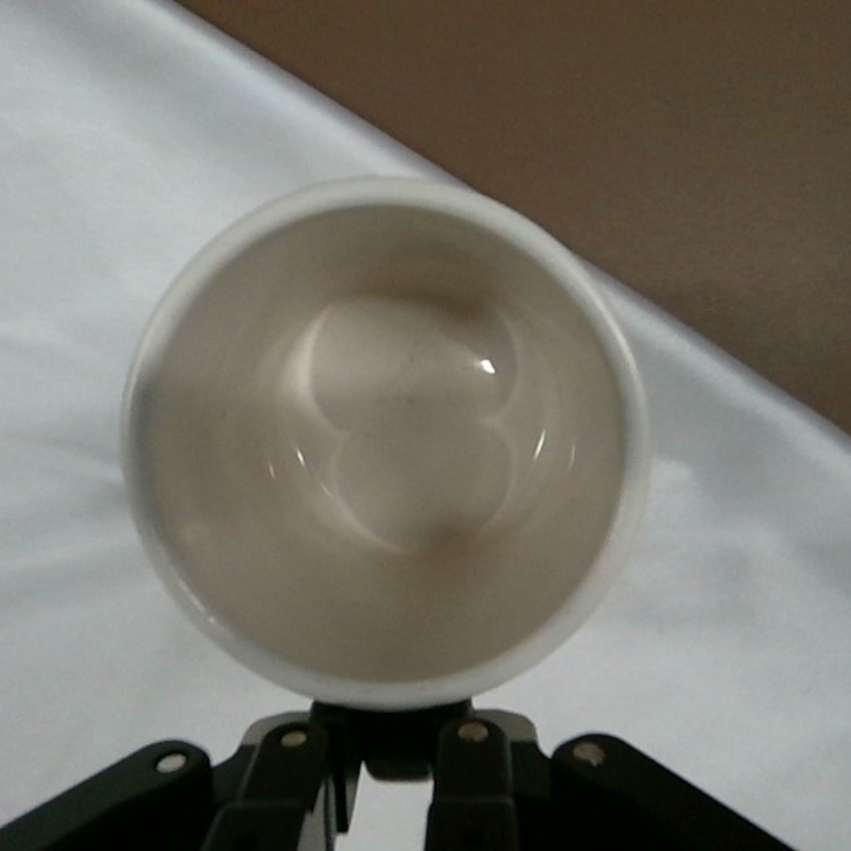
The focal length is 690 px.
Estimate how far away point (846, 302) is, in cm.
30.6
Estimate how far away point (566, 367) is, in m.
0.170
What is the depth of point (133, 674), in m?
0.340
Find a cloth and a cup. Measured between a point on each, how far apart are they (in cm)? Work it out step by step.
Cloth: pixel (798, 642), depth ≈ 31.8 cm
Cup: pixel (383, 415), depth ≈ 19.8 cm
Offset across the image ≈ 21.0 cm
Depth offset = 31.8 - 19.8 = 12.0 cm
Distance = √(offset across the image² + depth offset²) = √(21.0² + 12.0²) = 24.2 cm
